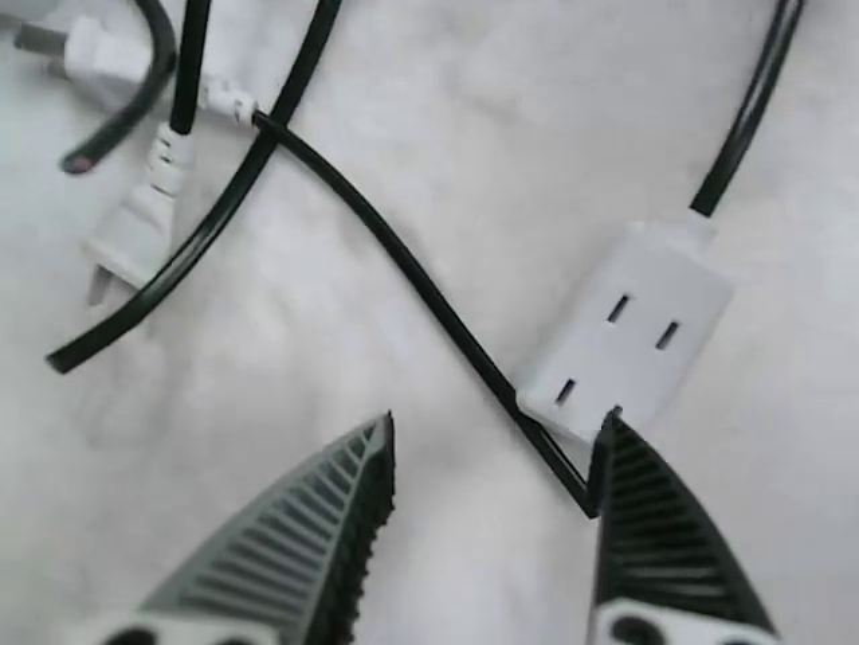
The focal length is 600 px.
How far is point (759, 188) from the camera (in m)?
0.143
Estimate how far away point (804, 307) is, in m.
0.146
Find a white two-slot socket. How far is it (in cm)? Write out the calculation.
Location: (642, 319)
Endpoints: (563, 433), (710, 224)
Apparent size = √((710 − 563)² + (433 − 224)²) = 256 px
Physical size ≈ 6.2 cm
Distance = focal length × physical size / apparent size = 600 × 6.2 / 256 = 14.5 cm
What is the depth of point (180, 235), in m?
0.165
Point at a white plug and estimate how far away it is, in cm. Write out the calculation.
Location: (132, 241)
Endpoints: (111, 273), (193, 145)
Apparent size = √((193 − 111)² + (273 − 145)²) = 152 px
Physical size ≈ 4.0 cm
Distance = focal length × physical size / apparent size = 600 × 4.0 / 152 = 15.8 cm
